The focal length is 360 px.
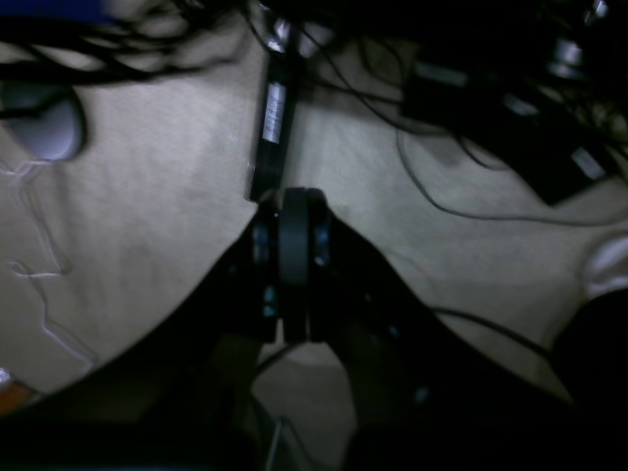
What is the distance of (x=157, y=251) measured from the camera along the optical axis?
1.243 feet

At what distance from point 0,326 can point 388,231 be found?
1.746 ft

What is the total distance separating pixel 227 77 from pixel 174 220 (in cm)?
14.8

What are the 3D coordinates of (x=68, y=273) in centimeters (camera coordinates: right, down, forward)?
(-28.3, 4.4, 41.8)

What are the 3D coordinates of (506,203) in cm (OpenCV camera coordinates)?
(15.9, -2.6, 29.2)

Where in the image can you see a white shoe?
(621, 261)

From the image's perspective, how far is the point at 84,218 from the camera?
14.87 inches

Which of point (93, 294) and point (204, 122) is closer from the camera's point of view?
point (204, 122)

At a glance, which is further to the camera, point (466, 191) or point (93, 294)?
point (93, 294)

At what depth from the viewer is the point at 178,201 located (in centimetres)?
34.8

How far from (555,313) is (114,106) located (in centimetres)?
44.0

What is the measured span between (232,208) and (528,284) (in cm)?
28.0

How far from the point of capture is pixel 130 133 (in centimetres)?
32.6

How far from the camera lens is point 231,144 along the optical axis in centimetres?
31.4

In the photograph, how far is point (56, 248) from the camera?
40.3cm

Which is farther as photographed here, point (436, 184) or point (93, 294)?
point (93, 294)

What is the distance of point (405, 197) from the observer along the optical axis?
306 millimetres

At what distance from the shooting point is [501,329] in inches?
13.52
